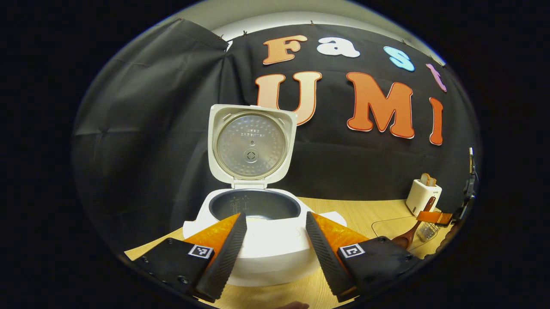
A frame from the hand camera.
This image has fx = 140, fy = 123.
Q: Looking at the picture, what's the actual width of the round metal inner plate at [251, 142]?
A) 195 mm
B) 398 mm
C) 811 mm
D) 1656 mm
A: A
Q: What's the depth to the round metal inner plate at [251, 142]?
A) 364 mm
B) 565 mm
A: A
